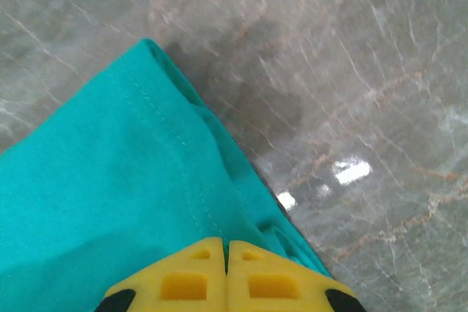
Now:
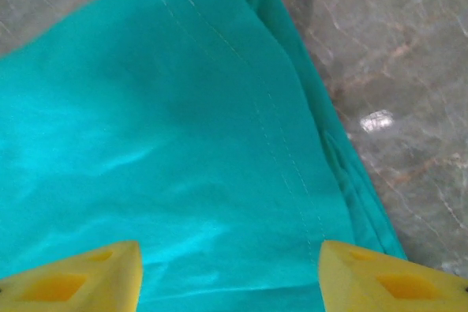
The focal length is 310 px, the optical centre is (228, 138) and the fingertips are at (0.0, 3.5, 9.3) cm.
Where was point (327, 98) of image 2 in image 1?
[272, 198]
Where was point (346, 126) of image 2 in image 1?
[290, 218]
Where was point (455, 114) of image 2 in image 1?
[373, 202]
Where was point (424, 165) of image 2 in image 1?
[359, 242]
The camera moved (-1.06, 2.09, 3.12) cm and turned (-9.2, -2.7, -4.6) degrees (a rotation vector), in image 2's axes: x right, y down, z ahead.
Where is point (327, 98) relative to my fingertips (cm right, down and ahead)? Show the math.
Match in image 1: (272, 198)
Lens distortion: small
Without the rotation = (272, 198) rotated by (9.2, 2.7, 4.6) degrees = (283, 152)
Parallax in y = 152 - 98 = 54 px
Pixels from centre = 152 - 138 = 14 px
Depth = (focal length * move down - pixels from centre * move ahead) / parallax = (310 * 2.09 - 14 * 3.12) / 54 = (647.9 - 43.68) / 54 = 604.22 / 54 = 11.2 cm
Right of the camera = (x - centre x) * depth / focal length = (327 - 228) * 11.2 / 310 = 3.6 cm
Down from the camera = (y - centre y) * depth / focal length = (98 - 138) * 11.2 / 310 = -1.4 cm
Offset = (right, down, depth) - fingertips = (3.6, -1.4, 11.2) - (0.0, 3.5, 9.3) = (3.6, -4.9, 1.9) cm
Between the fingers? no
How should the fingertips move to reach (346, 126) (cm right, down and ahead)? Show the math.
Match in image 1: (290, 218)
Lens distortion: small
Without the rotation = (290, 218) rotated by (9.2, 2.7, 4.6) degrees = (299, 172)
Parallax in x = 299 - 346 = -47 px
Pixels from centre = 299 - 228 = 71 px
Depth = (focal length * move right - pixels from centre * move ahead) / parallax = (310 * (-1.06) - 71 * 3.12) / (-47) = (-328.6 - 221.52) / (-47) = -550.12 / (-47) = 11.7 cm
Right of the camera = (x - centre x) * depth / focal length = (346 - 228) * 11.7 / 310 = 4.5 cm
Down from the camera = (y - centre y) * depth / focal length = (126 - 138) * 11.7 / 310 = -0.5 cm
Offset = (right, down, depth) - fingertips = (4.5, -0.5, 11.7) - (0.0, 3.5, 9.3) = (4.5, -4.0, 2.4) cm
Between the fingers? no
